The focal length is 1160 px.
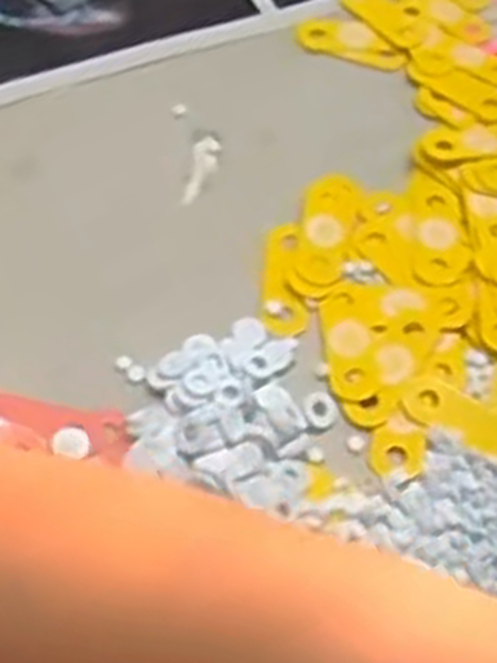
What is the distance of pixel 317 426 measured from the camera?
514 mm

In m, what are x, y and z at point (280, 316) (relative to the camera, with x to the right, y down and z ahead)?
(0.015, -0.008, 0.547)

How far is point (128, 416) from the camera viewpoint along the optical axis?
0.511 m

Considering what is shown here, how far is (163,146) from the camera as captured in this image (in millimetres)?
605

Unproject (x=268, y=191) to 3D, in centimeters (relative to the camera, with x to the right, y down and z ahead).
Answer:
(1.0, -7.3, 59.9)

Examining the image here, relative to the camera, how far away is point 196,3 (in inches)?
26.10

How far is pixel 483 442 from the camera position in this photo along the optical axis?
51.2cm

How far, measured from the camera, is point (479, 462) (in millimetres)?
506

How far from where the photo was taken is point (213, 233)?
0.581 metres

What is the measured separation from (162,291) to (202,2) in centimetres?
20.0

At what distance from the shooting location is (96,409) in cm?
51.2

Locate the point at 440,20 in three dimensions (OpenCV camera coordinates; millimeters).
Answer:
(112, -181, 665)

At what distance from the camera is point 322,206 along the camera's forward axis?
584mm
